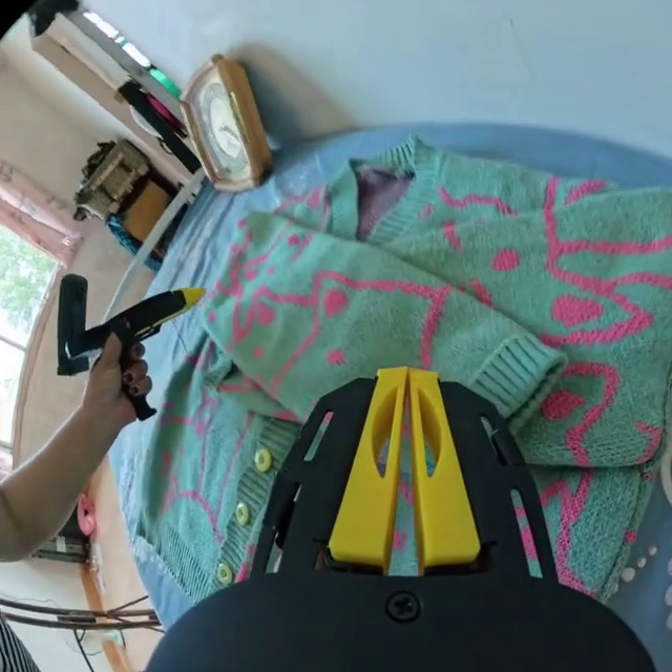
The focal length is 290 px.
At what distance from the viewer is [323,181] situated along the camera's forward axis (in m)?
0.685

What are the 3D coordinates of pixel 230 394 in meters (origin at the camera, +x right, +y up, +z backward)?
(-0.180, -0.092, -0.481)

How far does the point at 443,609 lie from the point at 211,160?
1486 mm

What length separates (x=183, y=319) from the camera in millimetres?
834

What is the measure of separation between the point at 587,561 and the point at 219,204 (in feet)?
4.621

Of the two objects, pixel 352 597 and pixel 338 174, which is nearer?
pixel 352 597

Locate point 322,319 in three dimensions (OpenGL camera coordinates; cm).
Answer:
(-1.8, 2.1, -39.0)

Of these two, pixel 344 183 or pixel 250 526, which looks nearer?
pixel 250 526

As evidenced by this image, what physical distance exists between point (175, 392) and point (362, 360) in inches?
19.49

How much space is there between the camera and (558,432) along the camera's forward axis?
188 mm

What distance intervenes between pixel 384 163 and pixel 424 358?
40.6 cm

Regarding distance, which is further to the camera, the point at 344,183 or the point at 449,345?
the point at 344,183

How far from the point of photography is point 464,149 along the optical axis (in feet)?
1.480

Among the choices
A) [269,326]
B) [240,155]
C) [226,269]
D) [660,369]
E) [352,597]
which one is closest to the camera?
[352,597]

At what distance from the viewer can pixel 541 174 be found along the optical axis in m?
0.299

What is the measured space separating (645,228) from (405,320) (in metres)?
0.293

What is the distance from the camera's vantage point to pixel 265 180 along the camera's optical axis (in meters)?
0.932

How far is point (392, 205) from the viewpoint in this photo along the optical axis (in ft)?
1.558

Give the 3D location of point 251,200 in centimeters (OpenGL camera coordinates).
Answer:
(-29.0, 44.4, -92.5)

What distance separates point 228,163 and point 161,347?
2.447 feet

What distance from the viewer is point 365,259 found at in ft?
1.248

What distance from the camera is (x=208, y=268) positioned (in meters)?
0.884

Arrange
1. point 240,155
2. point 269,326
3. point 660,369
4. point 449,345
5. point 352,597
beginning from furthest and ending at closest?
point 240,155 > point 269,326 > point 449,345 > point 660,369 > point 352,597
